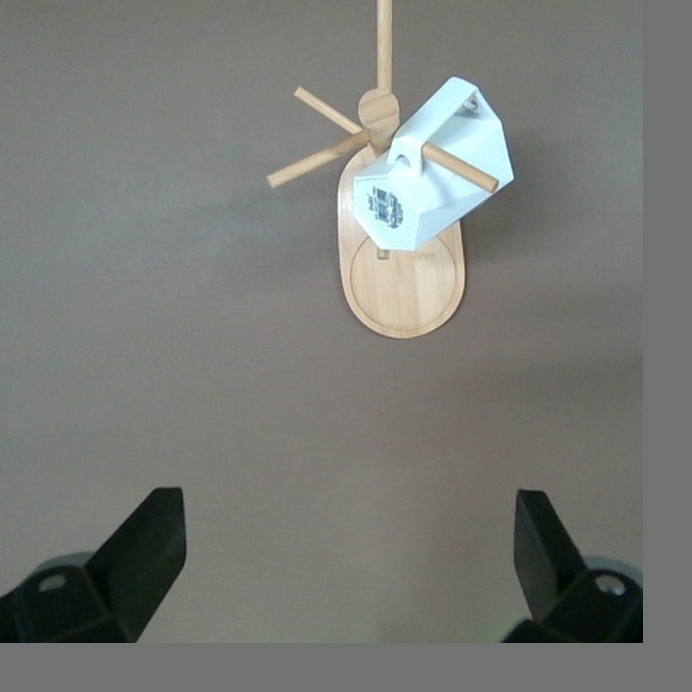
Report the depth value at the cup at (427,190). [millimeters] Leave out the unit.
373

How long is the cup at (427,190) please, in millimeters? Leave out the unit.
125

